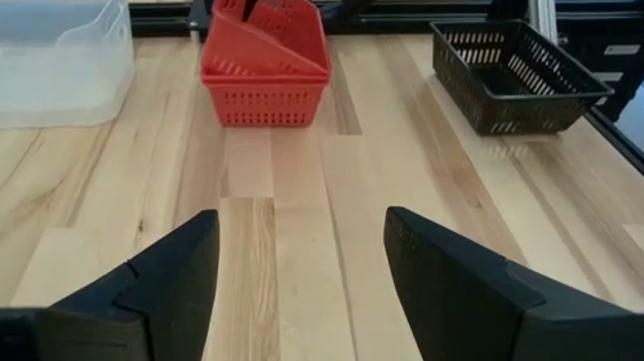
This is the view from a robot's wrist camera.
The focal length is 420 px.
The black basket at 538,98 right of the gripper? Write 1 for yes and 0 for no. 1
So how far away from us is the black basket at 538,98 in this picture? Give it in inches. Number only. 14.0
